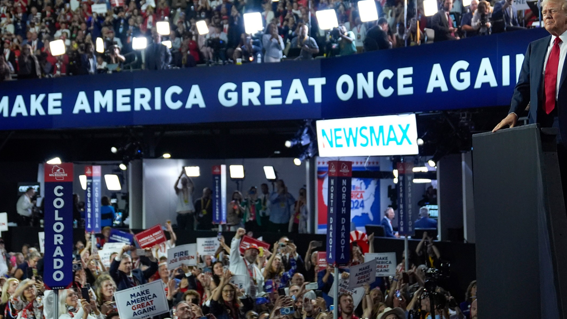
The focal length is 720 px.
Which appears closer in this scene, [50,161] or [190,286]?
[190,286]

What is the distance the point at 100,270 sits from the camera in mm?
12051

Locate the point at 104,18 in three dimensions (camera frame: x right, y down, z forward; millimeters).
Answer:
(-4400, -3460, 17708)

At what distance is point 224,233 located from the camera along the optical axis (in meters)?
16.1

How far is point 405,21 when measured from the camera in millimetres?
11580

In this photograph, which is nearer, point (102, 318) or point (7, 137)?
point (102, 318)

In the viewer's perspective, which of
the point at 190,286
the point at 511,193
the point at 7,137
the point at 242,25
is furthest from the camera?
the point at 7,137

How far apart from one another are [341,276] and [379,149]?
371 cm

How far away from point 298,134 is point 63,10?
7.16m

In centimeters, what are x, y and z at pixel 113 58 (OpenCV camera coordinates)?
(-369, -219, 1565)

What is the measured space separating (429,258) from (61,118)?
884cm

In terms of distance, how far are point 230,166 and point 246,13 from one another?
527 cm

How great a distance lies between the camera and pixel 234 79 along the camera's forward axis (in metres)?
14.2

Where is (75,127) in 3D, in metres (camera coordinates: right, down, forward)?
(-4.60, -0.70, 15.94)

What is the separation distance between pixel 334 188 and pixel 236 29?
6.78 m

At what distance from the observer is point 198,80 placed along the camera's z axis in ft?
48.0

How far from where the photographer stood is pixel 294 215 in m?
16.4

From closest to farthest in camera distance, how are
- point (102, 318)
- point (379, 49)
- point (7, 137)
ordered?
point (102, 318) → point (379, 49) → point (7, 137)

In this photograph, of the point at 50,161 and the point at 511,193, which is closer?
the point at 511,193

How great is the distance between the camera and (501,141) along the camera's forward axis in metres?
3.10

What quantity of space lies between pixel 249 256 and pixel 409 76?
391 cm

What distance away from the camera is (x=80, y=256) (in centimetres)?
1306

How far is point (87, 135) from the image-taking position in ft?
66.8
